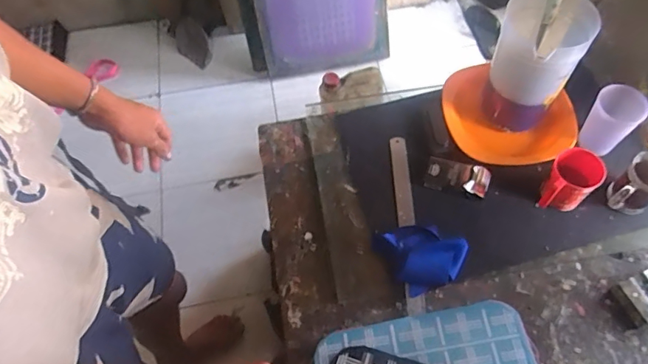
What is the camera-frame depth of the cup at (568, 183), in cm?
73.9
